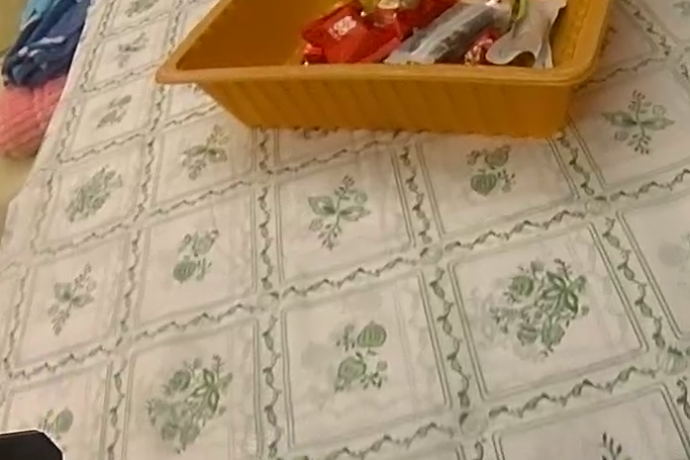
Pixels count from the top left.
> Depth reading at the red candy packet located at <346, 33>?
47.4 centimeters
